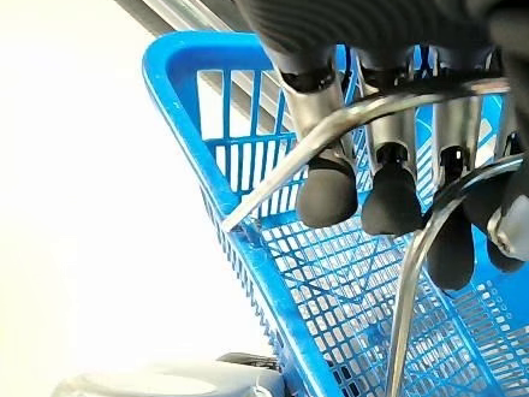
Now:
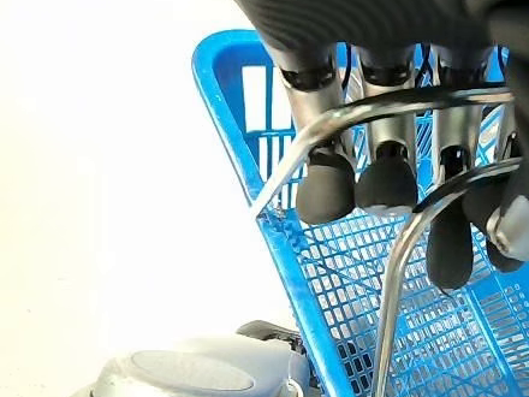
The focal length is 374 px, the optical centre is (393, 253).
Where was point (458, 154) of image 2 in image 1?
on the gripper
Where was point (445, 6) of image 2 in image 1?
on the gripper
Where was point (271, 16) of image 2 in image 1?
on the gripper
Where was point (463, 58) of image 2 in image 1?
on the gripper
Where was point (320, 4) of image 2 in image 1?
on the gripper
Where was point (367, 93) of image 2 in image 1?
on the gripper
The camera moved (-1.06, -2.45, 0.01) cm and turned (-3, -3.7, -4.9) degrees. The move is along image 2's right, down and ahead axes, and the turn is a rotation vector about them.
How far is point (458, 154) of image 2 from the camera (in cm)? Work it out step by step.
In image 1: it moves with the camera, so can't triangulate
Depth ≈ 13.7 cm
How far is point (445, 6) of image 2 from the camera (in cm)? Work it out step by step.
In image 1: it moves with the camera, so can't triangulate
Depth ≈ 6.4 cm
